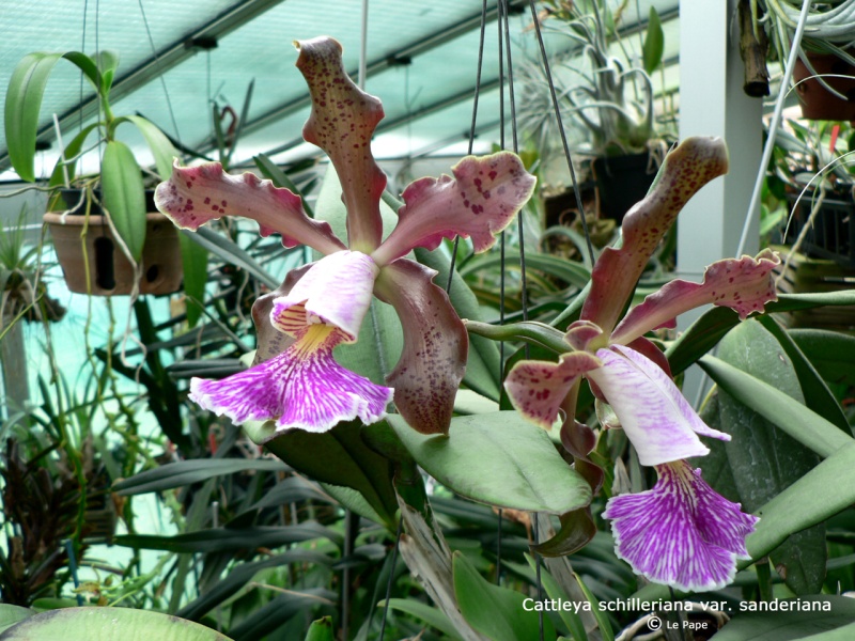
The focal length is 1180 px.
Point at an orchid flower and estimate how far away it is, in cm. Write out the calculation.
Pixel: (649, 391)
Edge pixels: (658, 580), (665, 160)
Size in the image = √((665 − 658)² + (580 − 160)²) = 420 px
Real size ≈ 10.0 cm
Distance from the camera = focal length × real size ÷ size in the image = 1180 × 10.0 ÷ 420 = 28.1 cm
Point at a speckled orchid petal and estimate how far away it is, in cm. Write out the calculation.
Pixel: (345, 137)
Edge pixels: (317, 38), (375, 248)
Size in the image = √((375 − 317)² + (248 − 38)²) = 218 px
Real size ≈ 5.7 cm
Distance from the camera = focal length × real size ÷ size in the image = 1180 × 5.7 ÷ 218 = 30.9 cm
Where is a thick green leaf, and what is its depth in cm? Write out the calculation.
Pixel: (770, 450)
Edge pixels: (742, 324), (802, 593)
Size in the image = √((802 − 742)² + (593 − 324)²) = 276 px
Real size ≈ 8.7 cm
Distance from the camera = focal length × real size ÷ size in the image = 1180 × 8.7 ÷ 276 = 37.2 cm
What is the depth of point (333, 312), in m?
0.282
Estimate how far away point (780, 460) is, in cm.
37.0
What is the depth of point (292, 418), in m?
0.275
